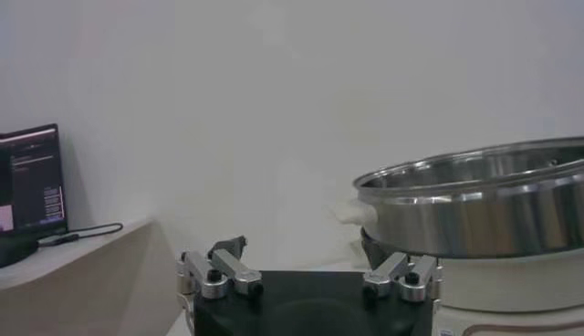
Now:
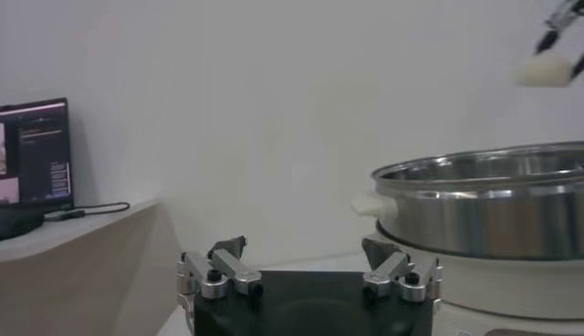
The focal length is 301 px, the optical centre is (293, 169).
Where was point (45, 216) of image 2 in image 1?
[39, 242]
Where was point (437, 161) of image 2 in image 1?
[416, 165]
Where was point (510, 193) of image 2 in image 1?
[481, 195]
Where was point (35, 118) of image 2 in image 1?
[26, 145]
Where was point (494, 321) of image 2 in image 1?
[472, 318]
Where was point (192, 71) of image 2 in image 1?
[180, 91]
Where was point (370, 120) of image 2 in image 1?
[355, 128]
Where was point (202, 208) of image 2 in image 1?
[196, 224]
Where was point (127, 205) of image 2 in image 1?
[120, 226]
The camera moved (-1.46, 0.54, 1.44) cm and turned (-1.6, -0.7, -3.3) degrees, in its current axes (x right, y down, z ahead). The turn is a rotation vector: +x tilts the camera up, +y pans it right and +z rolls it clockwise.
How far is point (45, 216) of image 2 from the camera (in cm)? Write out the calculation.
In image 1: (39, 242)
Lens distortion: small
With the camera's turn undone = (39, 242) rotated by (1.6, 0.7, 3.3) degrees = (43, 218)
Disparity in x = 43 - 45 = -2 px, too small to triangulate
Depth ≈ 54.4 cm
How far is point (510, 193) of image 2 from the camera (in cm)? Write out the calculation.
In image 1: (481, 195)
Lens distortion: small
With the camera's turn undone = (481, 195) rotated by (1.6, 0.7, 3.3) degrees = (484, 198)
Disparity in x = 484 - 510 = -26 px
Pixels from centre = 484 - 293 = 191 px
Depth = (focal length * move right - pixels from centre * move ahead) / disparity = (301 * (-1.46) - 191 * 1.44) / (-26) = (-439.46 - 275.04) / (-26) = -714.5 / (-26) = 27.5 cm
